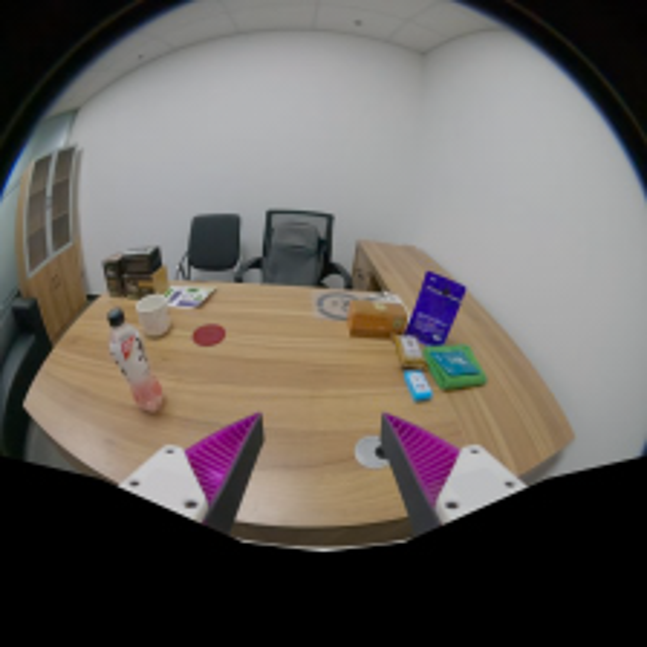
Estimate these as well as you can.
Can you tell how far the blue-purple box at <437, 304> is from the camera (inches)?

Roughly 24.9in.

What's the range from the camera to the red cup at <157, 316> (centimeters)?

Roughly 52.5cm.

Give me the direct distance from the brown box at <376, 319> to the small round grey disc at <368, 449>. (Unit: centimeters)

Roughly 34.3cm.

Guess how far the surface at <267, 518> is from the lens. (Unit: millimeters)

Roughly 269mm.

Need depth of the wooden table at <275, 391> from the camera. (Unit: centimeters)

Roughly 48.4cm.

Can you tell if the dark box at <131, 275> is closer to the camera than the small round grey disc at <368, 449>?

No.

